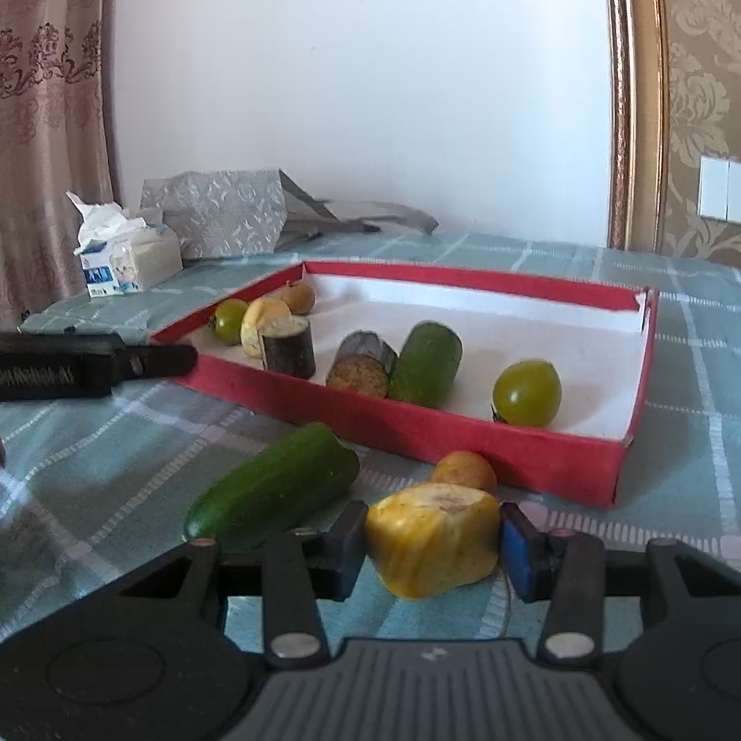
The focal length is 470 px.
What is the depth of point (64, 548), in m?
0.167
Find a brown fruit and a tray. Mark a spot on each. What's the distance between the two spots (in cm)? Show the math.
Brown fruit: at (465, 469), depth ≈ 17.9 cm
Tray: at (595, 329), depth ≈ 32.9 cm
Gap across the image ≈ 13.3 cm
Depth gap = 32.9 - 17.9 = 15.0 cm
Straight-line distance = √(gap across the image² + depth gap²) = √(13.3² + 15.0²) = 20.0 cm
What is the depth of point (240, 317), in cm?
33.4
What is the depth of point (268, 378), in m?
0.236
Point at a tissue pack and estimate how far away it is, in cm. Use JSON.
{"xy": [134, 261], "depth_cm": 50.0}
